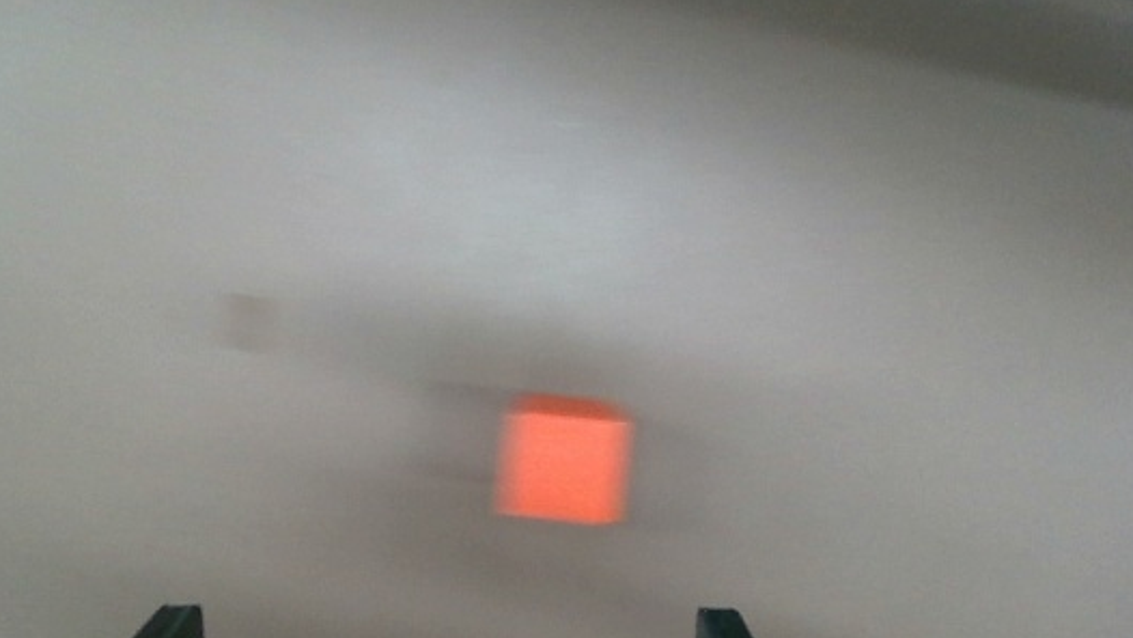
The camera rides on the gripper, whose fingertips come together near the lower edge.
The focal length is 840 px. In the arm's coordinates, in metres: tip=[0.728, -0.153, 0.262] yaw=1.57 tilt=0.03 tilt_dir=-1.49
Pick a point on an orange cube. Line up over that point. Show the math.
Orange cube: at (567, 447)
Spot straight below the gripper: (502, 383)
Offset right in the image ≈ 0.032 m
Offset up in the image ≈ -0.022 m
Image right, in the arm's axes = (cos(yaw), sin(yaw)) = (cos(1.57), sin(1.57)) = (0.001, 1.000)
Image up, in the arm's axes = (-sin(yaw), cos(yaw)) = (-1.000, 0.001)
Move = offset right * image right + offset up * image up = 0.032 * (0.001, 1.000) + (-0.022) * (-1.000, 0.001) = (0.022, 0.032) m
New position = tip + move = (0.728, -0.153) + (0.022, 0.032) = (0.750, -0.121) m
Length of the move = sqrt(0.022^2 + 0.032^2) = 0.039 m
Lined up already (within 0.02 m)? 0.039 >= 0.02, so no
